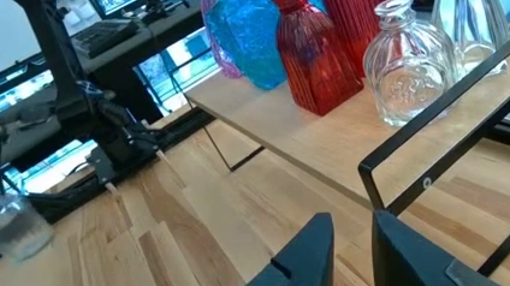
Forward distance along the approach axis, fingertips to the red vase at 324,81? Around 24.6 cm to go.
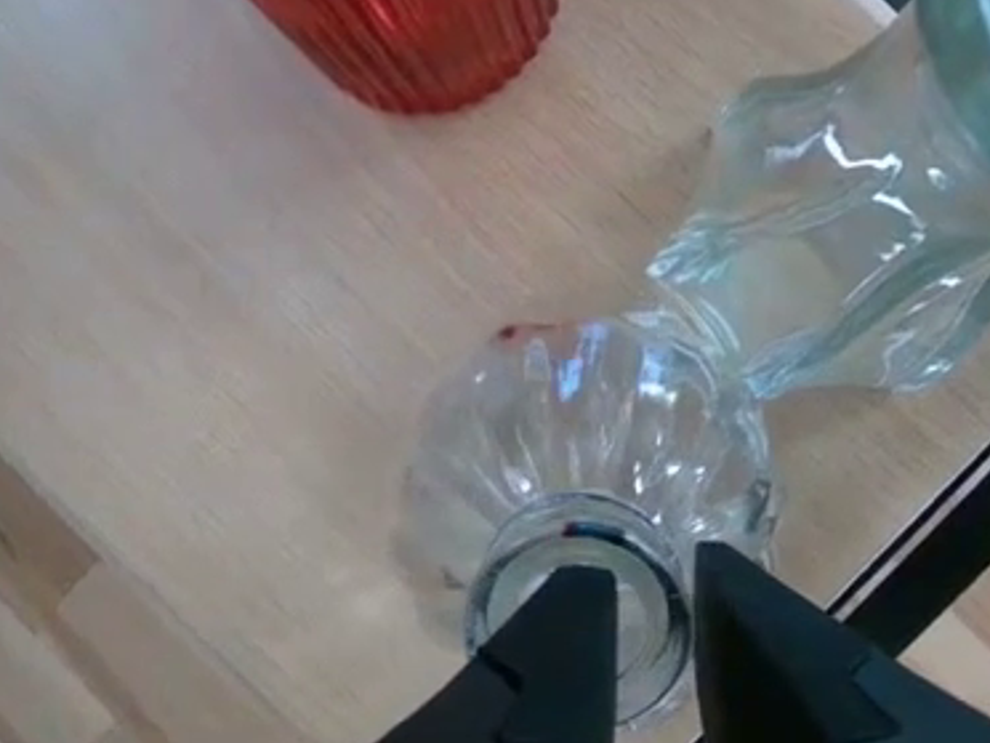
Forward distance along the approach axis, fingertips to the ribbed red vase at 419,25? Around 5.4 cm to go.
